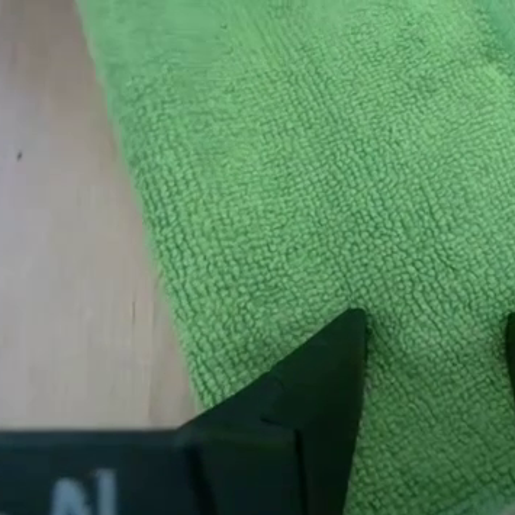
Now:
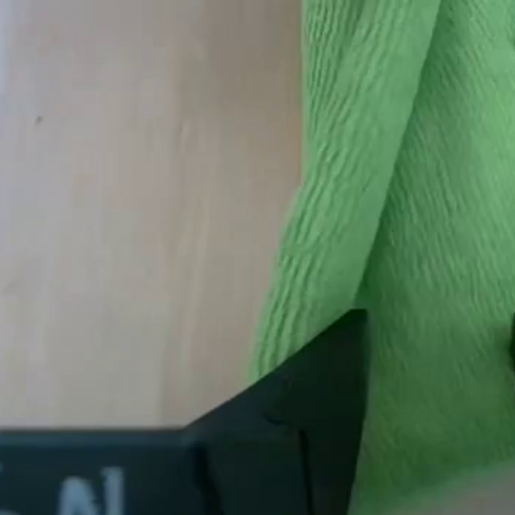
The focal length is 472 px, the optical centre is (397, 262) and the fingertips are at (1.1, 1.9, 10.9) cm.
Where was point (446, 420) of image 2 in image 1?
[448, 450]
